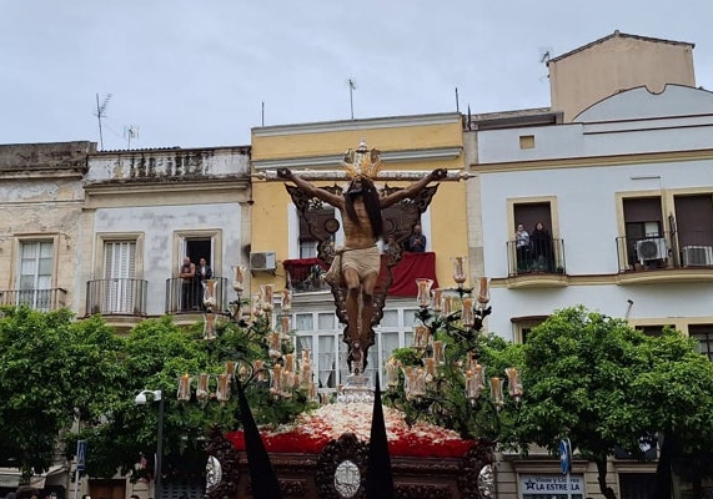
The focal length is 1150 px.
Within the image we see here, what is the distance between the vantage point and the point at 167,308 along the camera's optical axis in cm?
3097

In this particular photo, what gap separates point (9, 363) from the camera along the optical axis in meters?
24.7

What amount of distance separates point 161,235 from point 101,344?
593 centimetres

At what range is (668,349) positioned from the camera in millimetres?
25783

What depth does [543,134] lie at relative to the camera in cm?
3107

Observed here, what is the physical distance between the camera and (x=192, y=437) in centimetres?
2508

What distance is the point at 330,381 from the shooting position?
17618 millimetres

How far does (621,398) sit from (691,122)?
9.24 meters

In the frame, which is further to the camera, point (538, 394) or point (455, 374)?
point (538, 394)

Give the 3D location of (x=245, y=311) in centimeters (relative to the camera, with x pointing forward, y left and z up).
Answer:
(1623, 157, -86)

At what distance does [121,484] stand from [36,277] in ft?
20.7

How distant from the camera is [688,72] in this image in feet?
119

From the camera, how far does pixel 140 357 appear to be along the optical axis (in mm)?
25943

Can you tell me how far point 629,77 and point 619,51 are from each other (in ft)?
3.03

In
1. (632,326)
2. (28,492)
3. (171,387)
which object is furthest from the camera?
(632,326)

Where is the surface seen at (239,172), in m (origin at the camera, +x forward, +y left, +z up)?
(32.19, 3.32, 2.17)

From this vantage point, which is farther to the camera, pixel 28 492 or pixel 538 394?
pixel 538 394

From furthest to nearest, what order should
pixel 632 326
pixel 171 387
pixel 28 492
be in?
pixel 632 326 > pixel 171 387 > pixel 28 492

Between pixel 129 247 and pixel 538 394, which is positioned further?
pixel 129 247

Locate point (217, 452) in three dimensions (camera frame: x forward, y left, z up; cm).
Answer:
(1478, 178, -257)

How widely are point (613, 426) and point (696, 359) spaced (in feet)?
8.18

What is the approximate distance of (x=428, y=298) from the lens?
16.1 m

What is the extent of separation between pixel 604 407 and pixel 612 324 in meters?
2.15
